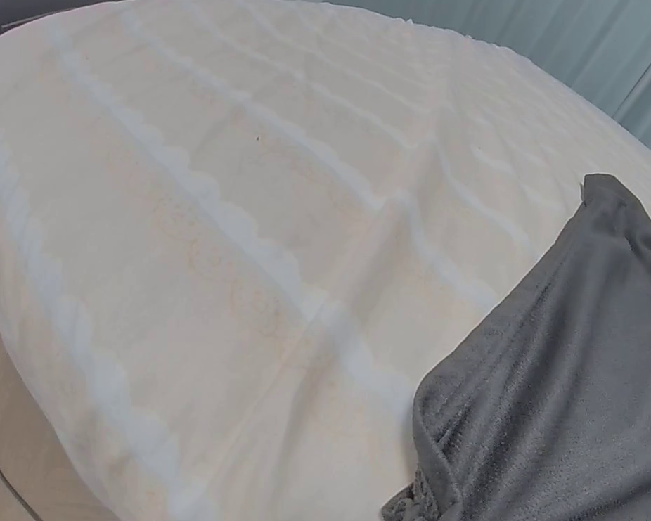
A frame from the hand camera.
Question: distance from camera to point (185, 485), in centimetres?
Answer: 9.2cm or so.

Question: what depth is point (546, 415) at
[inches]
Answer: Somewhere near 4.6in.

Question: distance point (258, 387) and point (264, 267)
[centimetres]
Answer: Estimated: 5.1cm.

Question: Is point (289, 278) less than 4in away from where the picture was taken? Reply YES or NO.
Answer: NO

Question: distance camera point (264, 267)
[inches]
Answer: Roughly 5.8in.

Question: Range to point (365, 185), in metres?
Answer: Roughly 0.203m.

